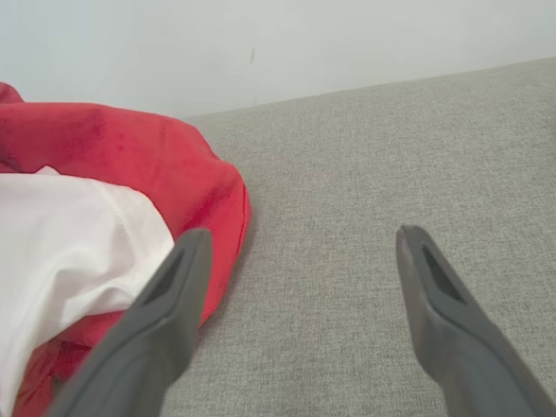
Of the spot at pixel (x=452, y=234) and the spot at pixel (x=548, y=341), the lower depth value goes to the spot at pixel (x=548, y=341).
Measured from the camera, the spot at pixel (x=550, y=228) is 215 millimetres away.
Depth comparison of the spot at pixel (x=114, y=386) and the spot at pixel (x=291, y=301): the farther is the spot at pixel (x=291, y=301).
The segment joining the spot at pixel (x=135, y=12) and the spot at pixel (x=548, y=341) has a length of 545 millimetres.
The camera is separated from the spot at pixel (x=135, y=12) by 554 millimetres.
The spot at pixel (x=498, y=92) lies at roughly 340 millimetres from the camera.
